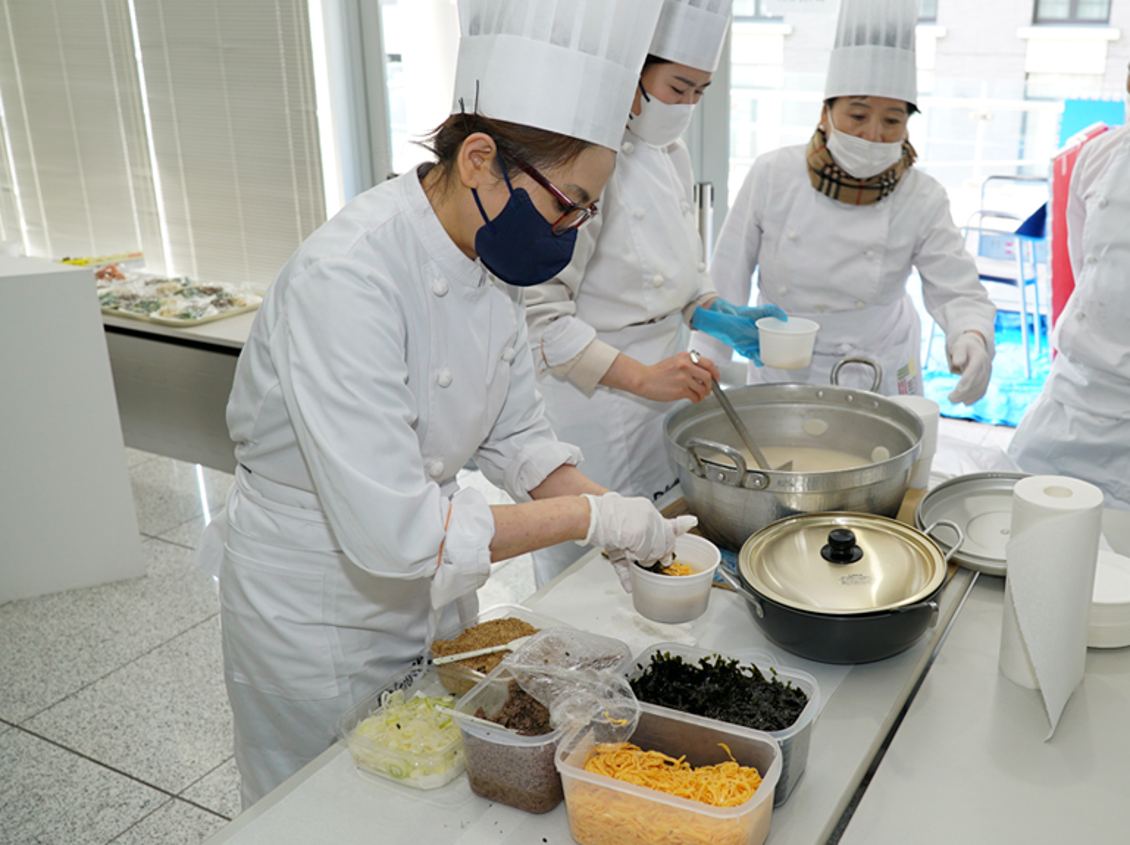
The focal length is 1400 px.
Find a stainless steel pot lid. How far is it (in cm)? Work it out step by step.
Pixel: (842, 563)
Edges: (738, 560), (945, 566)
Size in the image = √((945 - 738)² + (566 - 560)²) = 207 px
Actual size ≈ 25.0 cm
Distance = focal length · actual size / size in the image = 1400 · 25.0 / 207 = 169.1 cm
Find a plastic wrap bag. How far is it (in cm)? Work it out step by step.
Pixel: (578, 681)
Edges: (526, 644), (635, 723)
Size in the image = √((635 - 526)² + (723 - 644)²) = 135 px
Actual size ≈ 14.2 cm
Distance = focal length · actual size / size in the image = 1400 · 14.2 / 135 = 147.3 cm
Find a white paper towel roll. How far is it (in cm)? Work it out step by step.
Pixel: (1051, 587)
Edges: (1048, 736), (1057, 478)
Size in the image = √((1057 - 1048)² + (736 - 478)²) = 258 px
Actual size ≈ 28.4 cm
Distance = focal length · actual size / size in the image = 1400 · 28.4 / 258 = 154.1 cm
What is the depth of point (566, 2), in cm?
153.1
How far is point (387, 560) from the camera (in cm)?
150.3
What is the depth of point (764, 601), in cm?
159.7
